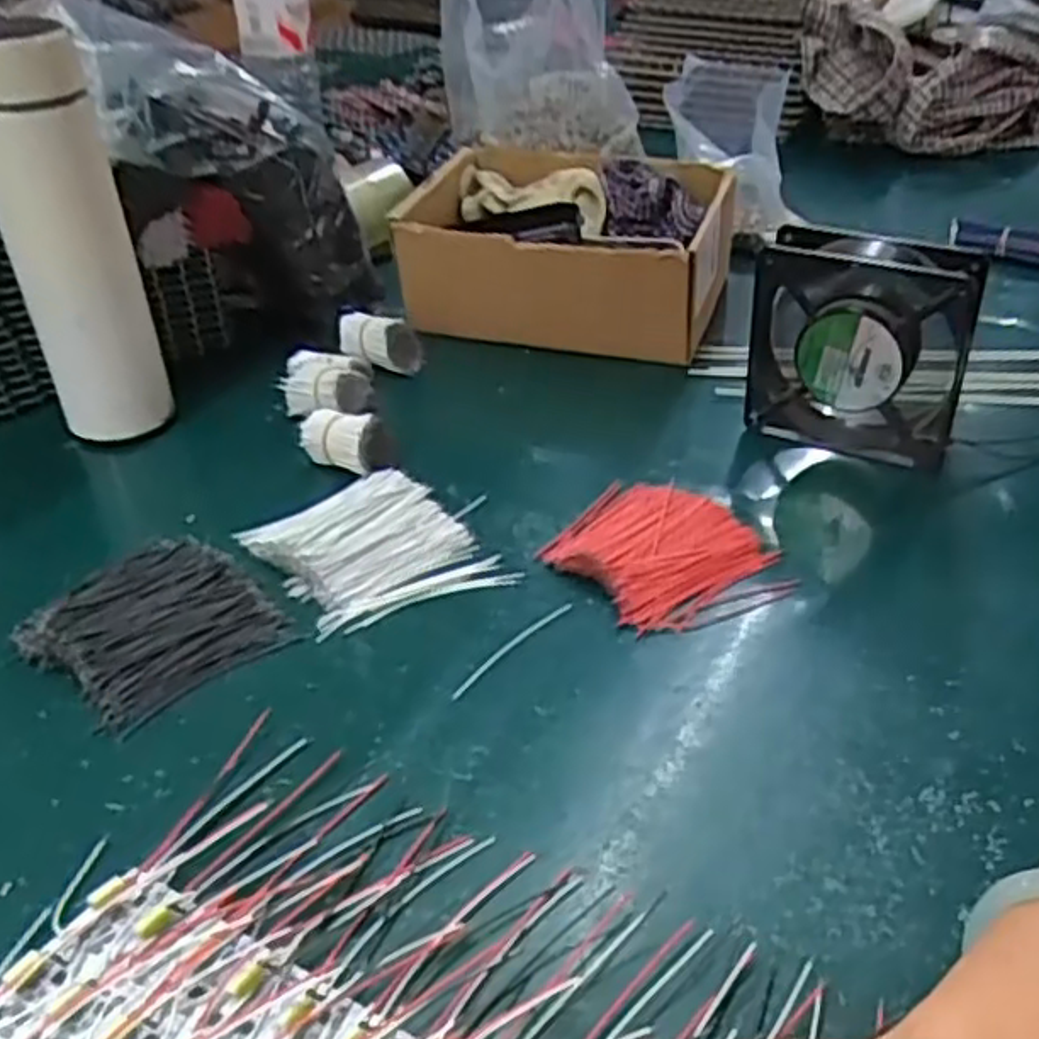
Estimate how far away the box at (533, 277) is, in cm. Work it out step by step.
Edges: (391, 227), (728, 270)
Physical span ≈ 25.0 cm
Apparent span = sqrt((728 - 391)^2 + (270 - 227)^2) = 340 px
Focal length ≈ 1000 px
Distance from the camera = focal length * physical span / apparent span = 1000 * 25.0 / 340 = 73.5 cm
